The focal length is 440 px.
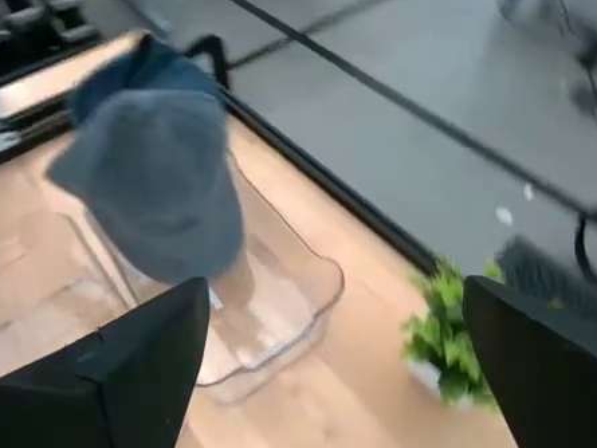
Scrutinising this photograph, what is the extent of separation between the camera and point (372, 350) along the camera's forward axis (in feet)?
1.485

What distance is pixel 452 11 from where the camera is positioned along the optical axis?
2.464 meters

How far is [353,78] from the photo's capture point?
2112mm

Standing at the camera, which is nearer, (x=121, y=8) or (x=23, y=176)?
(x=23, y=176)

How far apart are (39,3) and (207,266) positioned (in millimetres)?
2121

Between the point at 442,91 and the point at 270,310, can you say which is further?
the point at 442,91

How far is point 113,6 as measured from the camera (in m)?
2.581

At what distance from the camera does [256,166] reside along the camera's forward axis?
61.7 centimetres

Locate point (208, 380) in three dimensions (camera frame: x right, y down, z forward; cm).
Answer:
(-9.2, 16.0, 43.9)

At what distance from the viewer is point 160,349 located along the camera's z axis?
0.076 m

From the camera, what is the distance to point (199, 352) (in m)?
0.098

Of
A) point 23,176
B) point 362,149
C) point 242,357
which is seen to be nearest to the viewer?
point 242,357

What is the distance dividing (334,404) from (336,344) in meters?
0.062

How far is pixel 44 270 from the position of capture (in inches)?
20.53

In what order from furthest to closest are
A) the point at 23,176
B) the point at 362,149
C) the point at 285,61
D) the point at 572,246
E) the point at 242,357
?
the point at 285,61 > the point at 362,149 > the point at 572,246 > the point at 23,176 > the point at 242,357

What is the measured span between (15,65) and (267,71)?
47.35 inches

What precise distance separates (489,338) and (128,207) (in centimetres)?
33.6

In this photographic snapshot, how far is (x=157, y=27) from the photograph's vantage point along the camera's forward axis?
7.768 ft

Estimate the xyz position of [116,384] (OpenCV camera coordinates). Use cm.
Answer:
(-2.6, 2.3, 6.2)

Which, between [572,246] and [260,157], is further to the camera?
[572,246]

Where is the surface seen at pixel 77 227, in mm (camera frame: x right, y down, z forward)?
(-291, 4, 560)

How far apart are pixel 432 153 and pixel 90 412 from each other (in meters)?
1.868

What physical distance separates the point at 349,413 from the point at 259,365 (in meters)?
0.101
